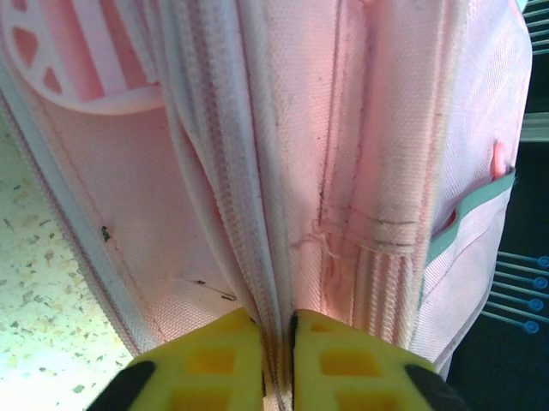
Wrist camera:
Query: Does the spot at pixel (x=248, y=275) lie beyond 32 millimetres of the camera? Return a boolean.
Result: true
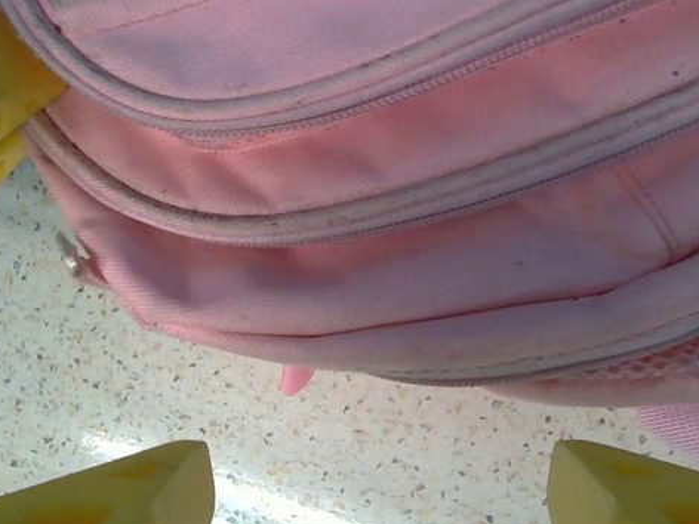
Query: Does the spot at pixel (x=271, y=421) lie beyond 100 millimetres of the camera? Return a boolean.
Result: true
